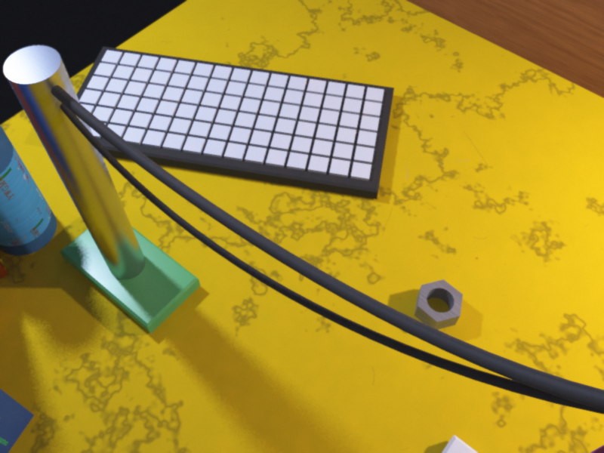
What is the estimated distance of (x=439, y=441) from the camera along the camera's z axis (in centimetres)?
41.8

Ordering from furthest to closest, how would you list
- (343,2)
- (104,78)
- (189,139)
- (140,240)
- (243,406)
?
(343,2) > (104,78) > (189,139) > (140,240) > (243,406)

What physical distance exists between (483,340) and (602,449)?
0.892 feet

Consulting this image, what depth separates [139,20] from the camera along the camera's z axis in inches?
80.41

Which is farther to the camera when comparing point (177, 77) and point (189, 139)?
point (177, 77)

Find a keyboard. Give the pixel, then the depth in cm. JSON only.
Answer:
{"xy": [242, 120], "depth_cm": 55.8}

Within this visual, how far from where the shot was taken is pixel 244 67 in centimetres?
60.1

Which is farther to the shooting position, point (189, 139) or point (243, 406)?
point (189, 139)

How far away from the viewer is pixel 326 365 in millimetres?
447

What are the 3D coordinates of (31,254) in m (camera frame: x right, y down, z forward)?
(-0.224, 0.023, 0.498)

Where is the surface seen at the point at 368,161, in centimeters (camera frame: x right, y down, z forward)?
(5.9, -5.7, 53.3)

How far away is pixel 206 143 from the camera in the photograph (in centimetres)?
54.6

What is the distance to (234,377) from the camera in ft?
1.45

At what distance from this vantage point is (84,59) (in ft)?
6.35

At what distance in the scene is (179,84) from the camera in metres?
0.58

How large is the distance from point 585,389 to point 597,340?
12.63 inches

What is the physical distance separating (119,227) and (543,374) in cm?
30.9

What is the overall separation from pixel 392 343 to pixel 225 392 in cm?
22.7
